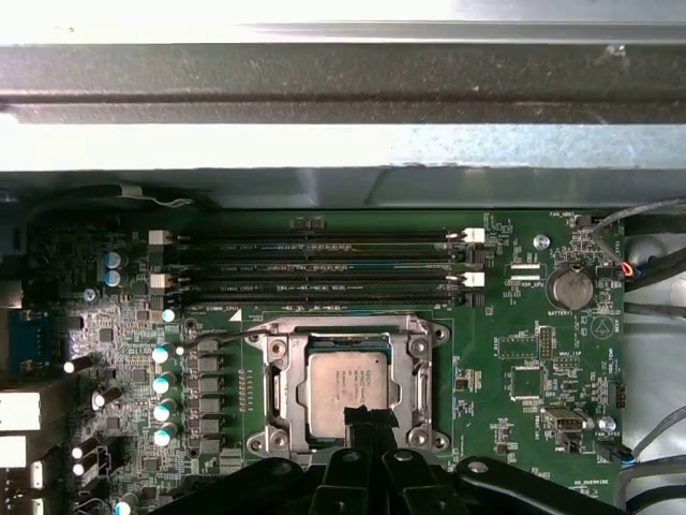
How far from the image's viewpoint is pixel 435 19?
0.766ft

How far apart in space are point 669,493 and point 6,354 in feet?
1.130

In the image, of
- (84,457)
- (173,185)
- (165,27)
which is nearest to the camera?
(173,185)

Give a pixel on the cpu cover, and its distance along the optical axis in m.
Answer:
(409, 378), 0.209 m

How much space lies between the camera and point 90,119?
6.4 centimetres

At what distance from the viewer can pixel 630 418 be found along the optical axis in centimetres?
23.3

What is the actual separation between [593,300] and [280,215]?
167 millimetres

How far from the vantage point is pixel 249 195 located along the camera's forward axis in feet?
0.655

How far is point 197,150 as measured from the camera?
0.065 m

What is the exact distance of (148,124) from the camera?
0.211 feet

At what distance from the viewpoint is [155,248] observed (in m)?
0.202

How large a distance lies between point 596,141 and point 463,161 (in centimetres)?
2.1

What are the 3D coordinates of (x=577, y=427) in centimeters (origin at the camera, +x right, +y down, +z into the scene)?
(11.4, 8.0, 20.5)

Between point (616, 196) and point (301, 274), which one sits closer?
point (616, 196)

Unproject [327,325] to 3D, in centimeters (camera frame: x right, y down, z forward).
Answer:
(-0.8, 3.1, 21.4)

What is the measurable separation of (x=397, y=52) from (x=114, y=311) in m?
0.203

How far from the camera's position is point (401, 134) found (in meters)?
0.065

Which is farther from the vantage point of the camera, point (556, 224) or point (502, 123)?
point (556, 224)
